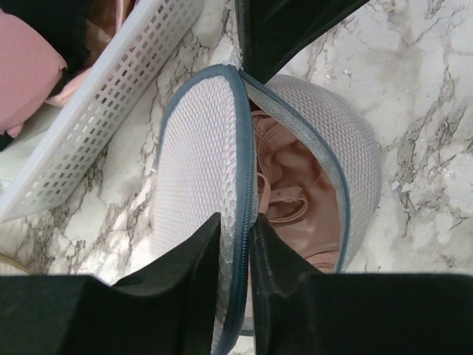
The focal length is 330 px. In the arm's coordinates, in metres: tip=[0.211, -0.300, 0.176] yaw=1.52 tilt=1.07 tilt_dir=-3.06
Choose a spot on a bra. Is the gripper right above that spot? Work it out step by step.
Bra: at (291, 197)
Where the gripper would land: (281, 228)
Offset right in the picture: about 0.021 m
Offset up in the picture: about 0.014 m
Picture right, in the arm's axes = (cos(yaw), sin(yaw)) = (cos(1.52), sin(1.52)) = (0.051, 0.999)
Picture up, in the arm's axes = (-sin(yaw), cos(yaw)) = (-0.999, 0.051)
Move = offset right * picture right + offset up * picture up = 0.021 * (0.051, 0.999) + 0.014 * (-0.999, 0.051) = (-0.013, 0.022) m
Target = tip + move = (0.211, -0.300) + (-0.013, 0.022) = (0.198, -0.278) m
Distance to move = sqrt((-0.013)^2 + 0.022^2) = 0.026 m
Lined up (within 0.02 m)? 0.026 >= 0.02, so no
